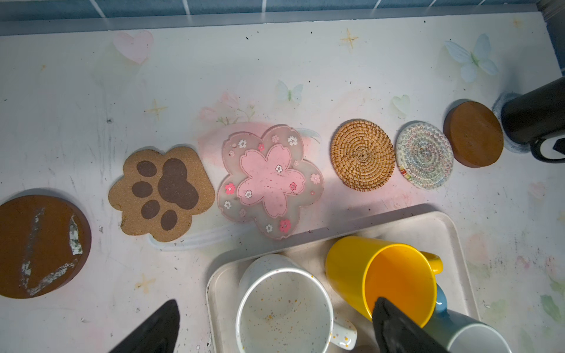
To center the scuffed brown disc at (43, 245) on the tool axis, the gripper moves 27.0cm to the left and 7.0cm down.
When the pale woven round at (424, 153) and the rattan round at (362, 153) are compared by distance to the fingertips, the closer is the rattan round.
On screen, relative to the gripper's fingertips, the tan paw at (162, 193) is higher.
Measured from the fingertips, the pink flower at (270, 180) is 20.0cm away.
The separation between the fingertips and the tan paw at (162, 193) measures 22.9cm.
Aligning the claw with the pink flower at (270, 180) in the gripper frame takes 0.9cm to the left and 3.4cm down.
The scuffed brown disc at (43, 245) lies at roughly 22.8cm from the camera.
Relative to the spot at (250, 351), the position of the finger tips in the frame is higher.
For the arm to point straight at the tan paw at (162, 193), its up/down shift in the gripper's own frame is 3.7cm down.
